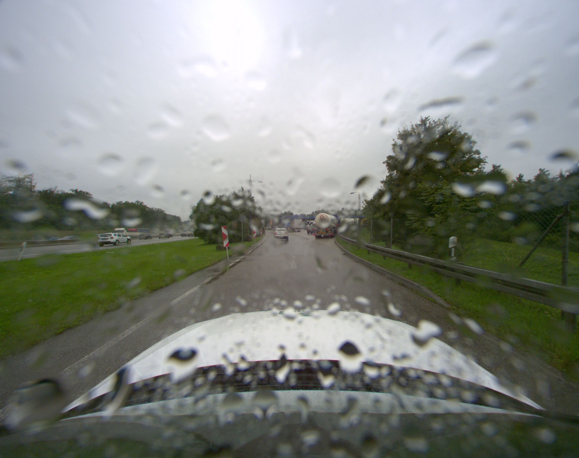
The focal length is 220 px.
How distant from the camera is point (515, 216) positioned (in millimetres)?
65225

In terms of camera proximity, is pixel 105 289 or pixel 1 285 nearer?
pixel 105 289

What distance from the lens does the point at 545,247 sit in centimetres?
3750

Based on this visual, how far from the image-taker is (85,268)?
9281mm

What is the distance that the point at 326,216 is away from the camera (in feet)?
92.1

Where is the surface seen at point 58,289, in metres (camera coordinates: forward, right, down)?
(5.04, -5.48, 1.42)

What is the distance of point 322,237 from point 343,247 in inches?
524

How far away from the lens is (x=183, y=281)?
7.00 meters

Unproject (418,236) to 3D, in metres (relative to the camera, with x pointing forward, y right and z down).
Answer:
(6.50, 3.74, 0.27)

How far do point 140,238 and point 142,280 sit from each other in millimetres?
62445

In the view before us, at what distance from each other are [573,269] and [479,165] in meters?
27.1

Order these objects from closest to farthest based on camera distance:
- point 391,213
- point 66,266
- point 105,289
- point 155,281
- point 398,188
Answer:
point 105,289 → point 155,281 → point 66,266 → point 391,213 → point 398,188

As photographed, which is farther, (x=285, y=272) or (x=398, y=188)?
(x=398, y=188)

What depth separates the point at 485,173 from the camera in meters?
13.9

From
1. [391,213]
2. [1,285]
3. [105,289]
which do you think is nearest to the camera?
[105,289]

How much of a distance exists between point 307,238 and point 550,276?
98.0ft

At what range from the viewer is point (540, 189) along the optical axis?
195 feet

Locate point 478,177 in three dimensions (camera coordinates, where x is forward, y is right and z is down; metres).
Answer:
(14.23, 12.15, -3.26)

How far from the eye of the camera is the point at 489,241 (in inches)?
1864

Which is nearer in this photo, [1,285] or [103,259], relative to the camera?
[1,285]

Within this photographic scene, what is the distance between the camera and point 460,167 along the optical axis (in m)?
13.1

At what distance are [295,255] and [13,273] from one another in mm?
11877

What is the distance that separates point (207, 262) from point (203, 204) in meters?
14.6
